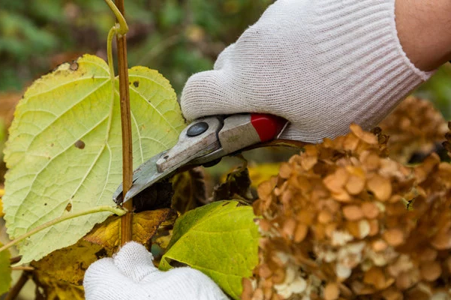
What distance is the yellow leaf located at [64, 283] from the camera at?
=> 56.6 cm
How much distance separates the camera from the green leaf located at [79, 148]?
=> 52.8 cm
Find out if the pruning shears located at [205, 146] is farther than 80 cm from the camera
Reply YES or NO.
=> NO
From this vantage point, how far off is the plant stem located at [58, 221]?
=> 49.3 cm
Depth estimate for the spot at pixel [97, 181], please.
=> 52.4 cm
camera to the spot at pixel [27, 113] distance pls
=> 52.3 cm
